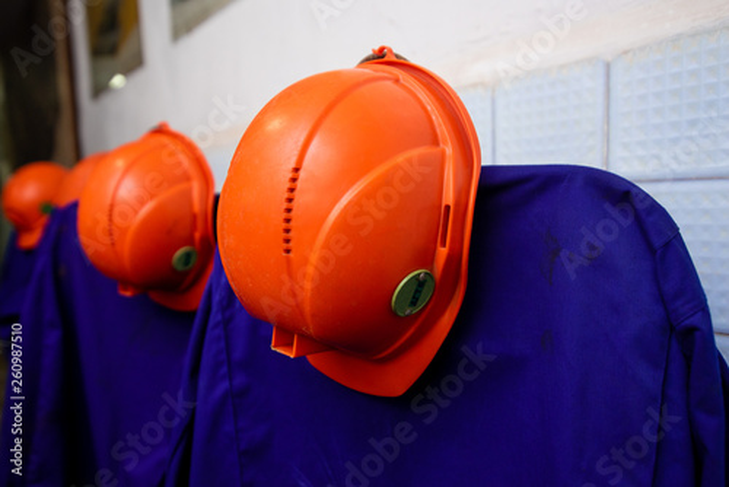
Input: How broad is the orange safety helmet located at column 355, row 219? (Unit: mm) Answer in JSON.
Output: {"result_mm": 199}
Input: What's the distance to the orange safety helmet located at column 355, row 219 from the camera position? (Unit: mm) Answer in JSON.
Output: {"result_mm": 460}
